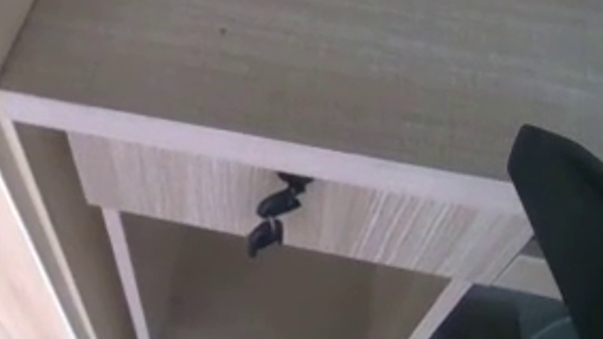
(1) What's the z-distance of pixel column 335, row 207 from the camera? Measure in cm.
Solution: 43.8 cm
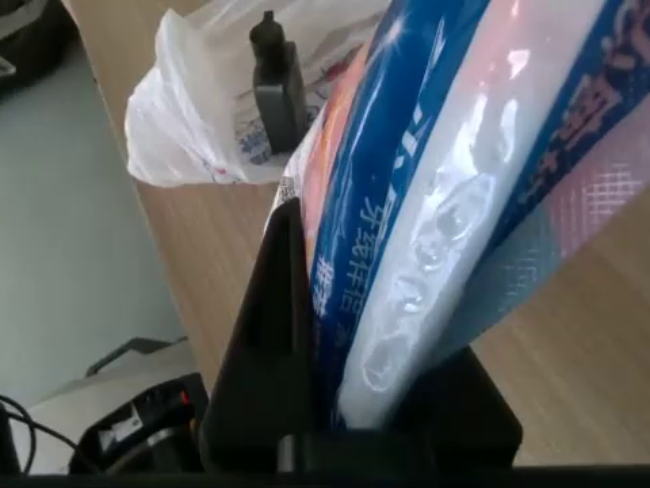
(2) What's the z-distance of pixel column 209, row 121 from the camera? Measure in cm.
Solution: 42.0 cm
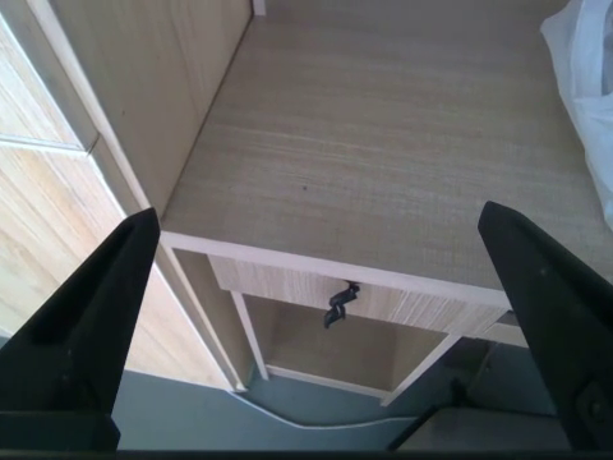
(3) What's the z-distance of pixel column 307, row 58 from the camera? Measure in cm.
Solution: 45.9 cm
